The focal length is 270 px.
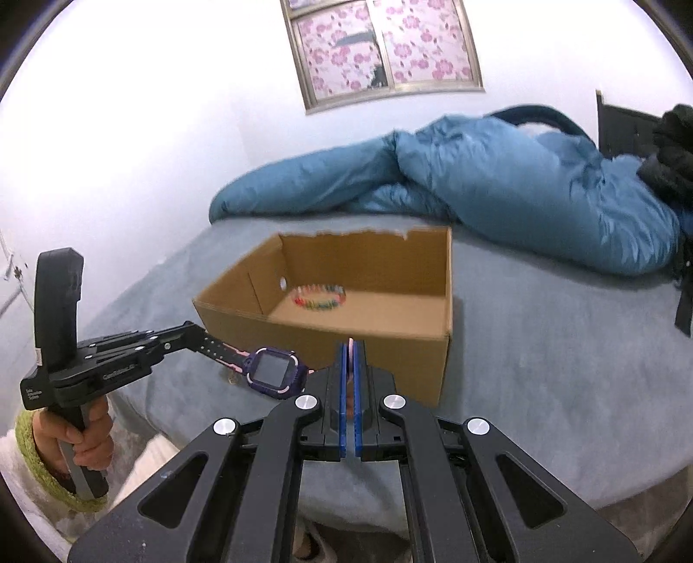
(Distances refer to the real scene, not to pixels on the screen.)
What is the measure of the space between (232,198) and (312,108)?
1.176m

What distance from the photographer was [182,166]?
129.1 centimetres

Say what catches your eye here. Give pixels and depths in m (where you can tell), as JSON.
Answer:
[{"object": "blue duvet", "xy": [497, 182], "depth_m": 0.380}, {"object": "colourful bead bracelet", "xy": [320, 298]}, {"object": "open cardboard box", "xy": [390, 354], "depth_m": 0.205}, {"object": "purple smartwatch", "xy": [274, 370], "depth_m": 0.181}]

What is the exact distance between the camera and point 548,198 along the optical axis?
33.2cm

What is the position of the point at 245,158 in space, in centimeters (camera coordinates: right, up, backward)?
(-85.7, 103.3, -183.1)

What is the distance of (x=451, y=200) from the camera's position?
1.512 feet

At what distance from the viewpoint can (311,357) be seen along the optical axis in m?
0.242

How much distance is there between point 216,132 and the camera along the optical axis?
152.1cm

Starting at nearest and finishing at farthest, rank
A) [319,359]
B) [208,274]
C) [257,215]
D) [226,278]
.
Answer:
[319,359] → [226,278] → [208,274] → [257,215]

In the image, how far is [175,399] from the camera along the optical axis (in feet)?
0.860

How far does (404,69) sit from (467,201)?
61.12 inches

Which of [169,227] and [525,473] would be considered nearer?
[525,473]

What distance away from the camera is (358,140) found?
159.4 cm

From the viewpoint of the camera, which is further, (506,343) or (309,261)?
(309,261)

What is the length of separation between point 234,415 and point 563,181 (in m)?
0.563

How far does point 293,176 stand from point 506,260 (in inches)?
24.31

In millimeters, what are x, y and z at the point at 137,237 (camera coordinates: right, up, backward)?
(-1139, 268, -1059)

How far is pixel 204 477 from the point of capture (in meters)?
0.045
